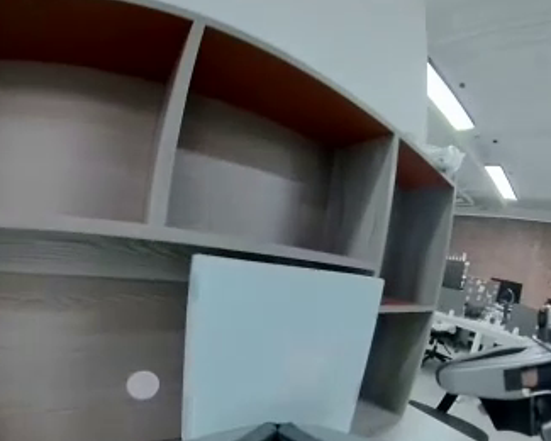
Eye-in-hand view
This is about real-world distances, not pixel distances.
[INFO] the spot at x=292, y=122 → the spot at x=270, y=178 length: 3.9 inches
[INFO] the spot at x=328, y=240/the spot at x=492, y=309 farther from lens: The spot at x=492, y=309
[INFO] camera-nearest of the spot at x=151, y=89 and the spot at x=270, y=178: The spot at x=151, y=89
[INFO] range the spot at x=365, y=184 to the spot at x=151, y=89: 13.6 inches
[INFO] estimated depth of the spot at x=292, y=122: 17.0 inches
